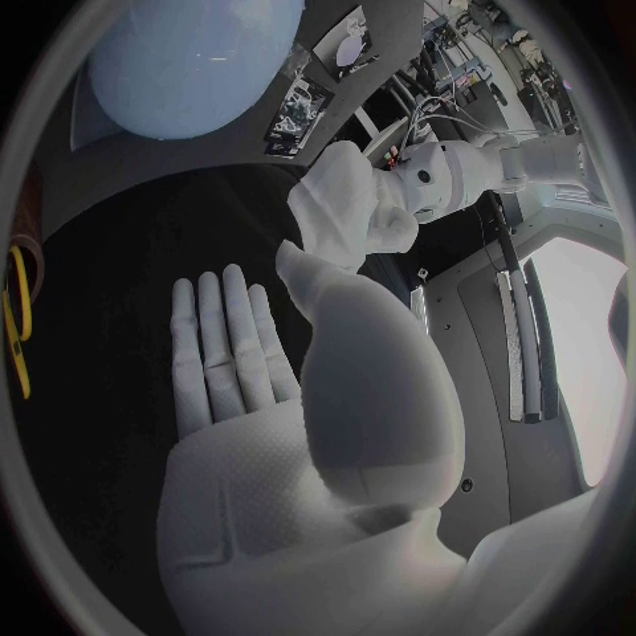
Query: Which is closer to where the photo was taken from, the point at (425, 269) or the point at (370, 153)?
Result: point at (370, 153)
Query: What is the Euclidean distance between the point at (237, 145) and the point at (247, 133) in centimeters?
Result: 3
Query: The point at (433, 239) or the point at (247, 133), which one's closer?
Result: point at (247, 133)
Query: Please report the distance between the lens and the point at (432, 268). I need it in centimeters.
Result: 249
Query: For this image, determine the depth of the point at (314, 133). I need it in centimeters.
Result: 48
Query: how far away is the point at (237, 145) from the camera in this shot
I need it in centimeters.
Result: 33
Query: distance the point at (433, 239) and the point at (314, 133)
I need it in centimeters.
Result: 269
